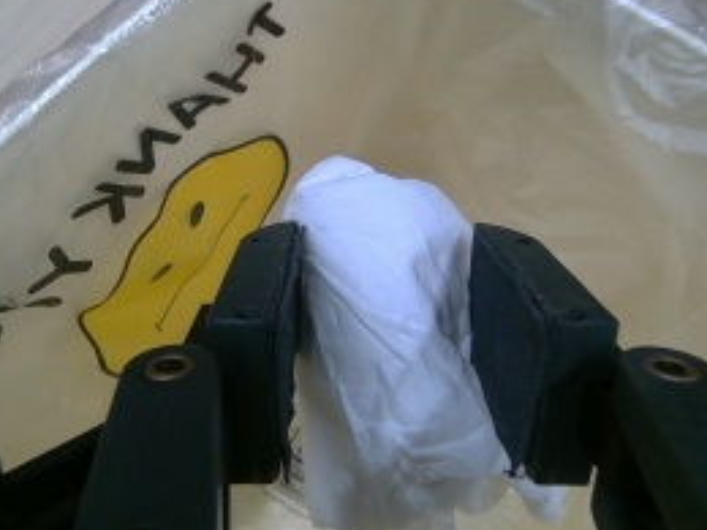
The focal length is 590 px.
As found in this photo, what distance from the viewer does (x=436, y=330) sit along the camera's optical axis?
0.321ft

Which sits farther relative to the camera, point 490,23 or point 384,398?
point 490,23

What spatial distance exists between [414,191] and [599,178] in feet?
0.210

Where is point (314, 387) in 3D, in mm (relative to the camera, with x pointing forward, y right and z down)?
(99, -7, 20)

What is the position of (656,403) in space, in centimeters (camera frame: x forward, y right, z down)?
(6.4, 3.2, 1.5)

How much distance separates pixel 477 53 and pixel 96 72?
0.090m

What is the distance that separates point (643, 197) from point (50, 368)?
0.156 meters

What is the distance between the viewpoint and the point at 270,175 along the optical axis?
7.85 inches

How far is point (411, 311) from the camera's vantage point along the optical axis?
0.316 ft

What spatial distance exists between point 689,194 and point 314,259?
8.7cm

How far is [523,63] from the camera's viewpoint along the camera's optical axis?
0.140m

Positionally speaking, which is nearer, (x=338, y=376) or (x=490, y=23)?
(x=338, y=376)

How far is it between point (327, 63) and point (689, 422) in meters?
0.136

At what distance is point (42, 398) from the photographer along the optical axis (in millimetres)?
155

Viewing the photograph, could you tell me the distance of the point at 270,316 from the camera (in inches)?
2.97

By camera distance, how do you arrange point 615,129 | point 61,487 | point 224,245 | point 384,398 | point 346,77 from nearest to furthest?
point 61,487, point 384,398, point 615,129, point 346,77, point 224,245

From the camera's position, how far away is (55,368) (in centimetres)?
15.5

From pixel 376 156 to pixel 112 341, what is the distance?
11.1cm

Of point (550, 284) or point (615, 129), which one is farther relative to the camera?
point (615, 129)

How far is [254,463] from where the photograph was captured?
0.078m

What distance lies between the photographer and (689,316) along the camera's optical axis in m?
0.157

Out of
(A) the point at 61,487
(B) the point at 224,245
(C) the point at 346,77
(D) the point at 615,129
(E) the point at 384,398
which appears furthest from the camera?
(B) the point at 224,245

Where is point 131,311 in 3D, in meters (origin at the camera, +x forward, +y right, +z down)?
(0.174, -0.066, 0.014)
